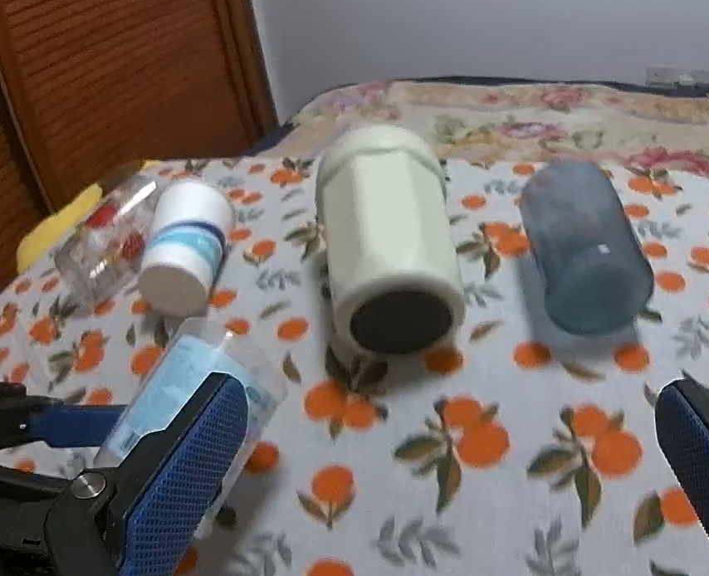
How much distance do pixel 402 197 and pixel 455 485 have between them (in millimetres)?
156

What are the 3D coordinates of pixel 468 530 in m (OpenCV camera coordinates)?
(0.045, 0.108, 0.203)

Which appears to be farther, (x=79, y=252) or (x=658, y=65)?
(x=658, y=65)

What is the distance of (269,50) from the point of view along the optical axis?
2.338m

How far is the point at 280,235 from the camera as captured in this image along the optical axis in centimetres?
41.9

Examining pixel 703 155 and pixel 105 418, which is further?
pixel 703 155

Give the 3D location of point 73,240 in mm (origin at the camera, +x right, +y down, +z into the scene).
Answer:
(-234, -32, 375)

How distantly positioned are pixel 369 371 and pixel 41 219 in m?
0.878

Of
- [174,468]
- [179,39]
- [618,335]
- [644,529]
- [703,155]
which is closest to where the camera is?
[174,468]

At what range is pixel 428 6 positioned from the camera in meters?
1.942

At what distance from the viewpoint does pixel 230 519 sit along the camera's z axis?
0.229 metres

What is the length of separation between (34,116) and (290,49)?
1760mm

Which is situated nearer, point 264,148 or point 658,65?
point 264,148

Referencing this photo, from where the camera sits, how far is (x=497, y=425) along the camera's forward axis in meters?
0.242

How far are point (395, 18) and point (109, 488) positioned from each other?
2.310m

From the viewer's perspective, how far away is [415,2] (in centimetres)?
195.1

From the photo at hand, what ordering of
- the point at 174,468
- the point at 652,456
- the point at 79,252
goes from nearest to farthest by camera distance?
the point at 174,468, the point at 652,456, the point at 79,252

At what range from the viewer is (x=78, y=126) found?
2.937 ft

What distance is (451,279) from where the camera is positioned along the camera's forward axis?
0.823 feet

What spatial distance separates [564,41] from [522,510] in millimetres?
2136

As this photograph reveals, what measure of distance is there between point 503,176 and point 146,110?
0.940 meters

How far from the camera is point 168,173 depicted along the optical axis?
576mm

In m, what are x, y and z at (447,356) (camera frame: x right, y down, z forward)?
(0.052, 0.039, 0.285)
